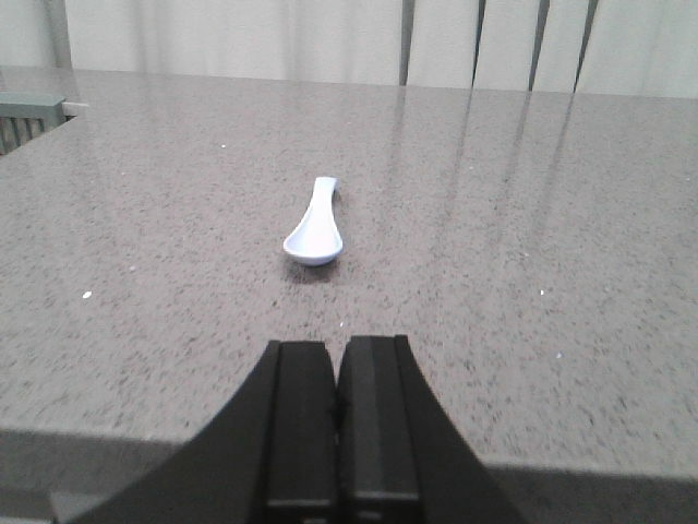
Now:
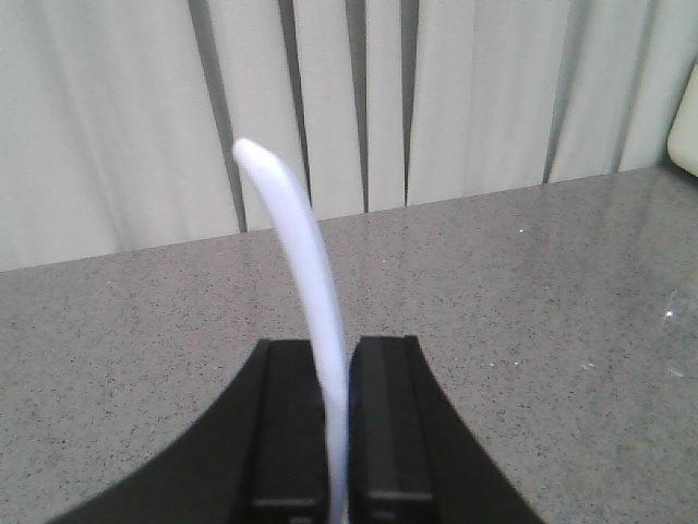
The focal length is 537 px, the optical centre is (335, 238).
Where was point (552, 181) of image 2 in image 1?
out of view
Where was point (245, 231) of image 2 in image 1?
[404, 85]
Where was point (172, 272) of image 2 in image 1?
[333, 93]
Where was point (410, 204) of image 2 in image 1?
[579, 91]
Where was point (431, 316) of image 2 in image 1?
[590, 145]
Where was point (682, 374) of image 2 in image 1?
out of view
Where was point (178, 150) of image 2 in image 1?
out of view
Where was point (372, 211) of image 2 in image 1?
[536, 90]
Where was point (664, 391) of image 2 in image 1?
out of view
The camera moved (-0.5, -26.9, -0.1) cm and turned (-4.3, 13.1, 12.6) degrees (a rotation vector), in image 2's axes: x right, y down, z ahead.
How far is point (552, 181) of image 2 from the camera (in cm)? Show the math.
In image 1: out of view, so can't triangulate
Depth by eye: about 84.4 cm
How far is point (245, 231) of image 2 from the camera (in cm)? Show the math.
In image 1: (404, 85)
Lens distortion: small
With the camera's turn undone = (404, 85) rotated by (4.3, -13.1, -12.6) degrees = (241, 42)
Disparity in y = 42 - 231 = -189 px
Pixels from centre = 42 - 238 = -196 px
Depth = (focal length * move down - pixels from centre * move ahead) / disparity = (537 * (-26.9) - (-196) * (-0.1)) / (-189) = (-14445.3 - 19.6) / (-189) = -14464.9 / (-189) = 76.5 cm
